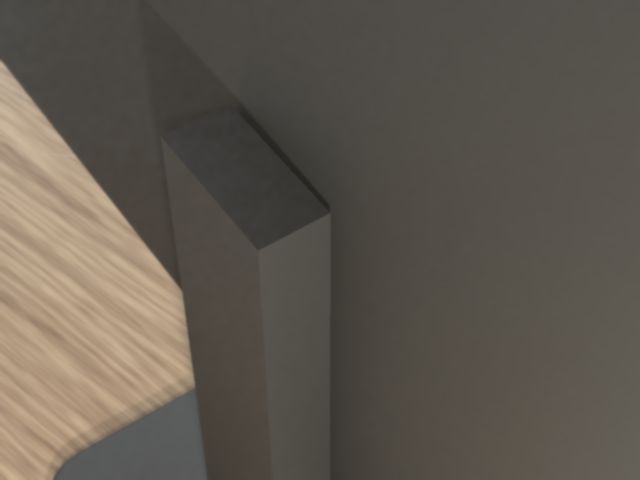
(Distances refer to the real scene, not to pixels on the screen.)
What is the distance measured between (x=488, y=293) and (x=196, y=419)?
0.354m

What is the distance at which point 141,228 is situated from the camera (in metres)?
0.581

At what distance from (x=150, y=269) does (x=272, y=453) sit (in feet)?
0.938

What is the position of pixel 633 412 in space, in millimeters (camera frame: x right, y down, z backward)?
(70, 38, -297)

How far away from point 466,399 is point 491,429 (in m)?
0.011

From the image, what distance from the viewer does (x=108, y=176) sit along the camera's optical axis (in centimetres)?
58.9

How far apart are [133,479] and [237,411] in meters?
0.181

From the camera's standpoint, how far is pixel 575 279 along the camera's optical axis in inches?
11.50

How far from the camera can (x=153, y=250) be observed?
580mm

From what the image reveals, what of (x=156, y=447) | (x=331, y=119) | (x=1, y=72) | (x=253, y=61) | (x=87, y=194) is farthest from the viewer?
(x=1, y=72)

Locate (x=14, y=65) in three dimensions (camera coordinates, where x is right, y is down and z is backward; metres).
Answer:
(-0.147, -0.084, -0.645)

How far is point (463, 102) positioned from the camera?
0.981ft

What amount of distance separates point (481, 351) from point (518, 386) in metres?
0.015

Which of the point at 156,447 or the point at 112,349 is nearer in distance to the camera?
the point at 156,447

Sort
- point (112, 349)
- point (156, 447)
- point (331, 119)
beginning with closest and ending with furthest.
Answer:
point (331, 119) → point (156, 447) → point (112, 349)

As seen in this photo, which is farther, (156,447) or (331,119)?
(156,447)

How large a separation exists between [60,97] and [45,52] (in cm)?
2.3

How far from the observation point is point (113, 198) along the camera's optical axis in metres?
0.598

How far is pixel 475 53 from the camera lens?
28.5 cm

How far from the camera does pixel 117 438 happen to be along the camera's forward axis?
2.145ft

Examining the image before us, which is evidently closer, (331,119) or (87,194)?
(331,119)

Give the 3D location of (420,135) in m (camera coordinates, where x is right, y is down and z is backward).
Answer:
(0.024, -0.025, -0.323)

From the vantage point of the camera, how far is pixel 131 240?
74.8cm
